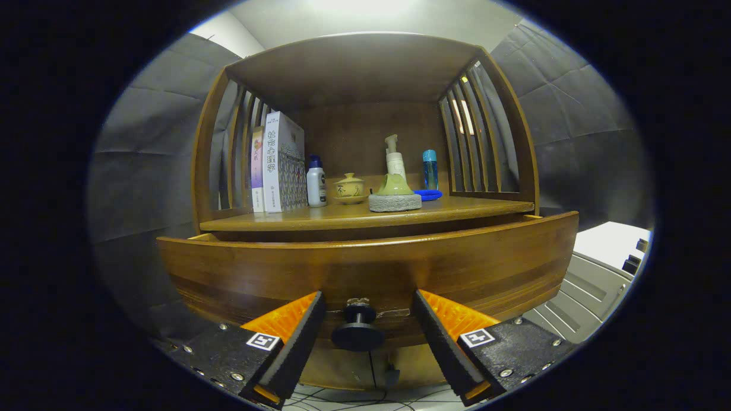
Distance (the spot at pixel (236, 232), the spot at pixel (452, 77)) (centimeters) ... 59
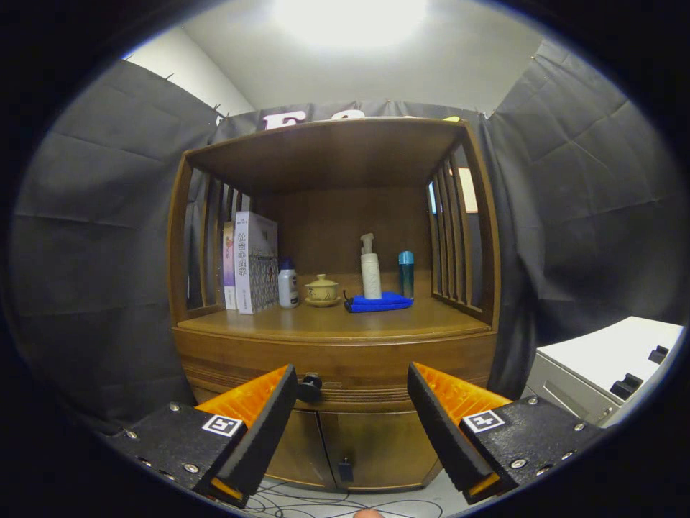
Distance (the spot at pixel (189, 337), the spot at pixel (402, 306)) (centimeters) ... 41
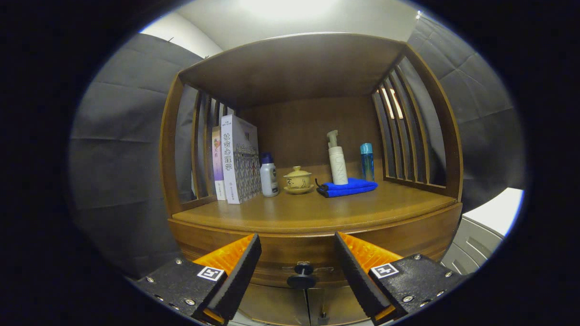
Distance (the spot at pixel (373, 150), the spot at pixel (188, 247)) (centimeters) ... 60
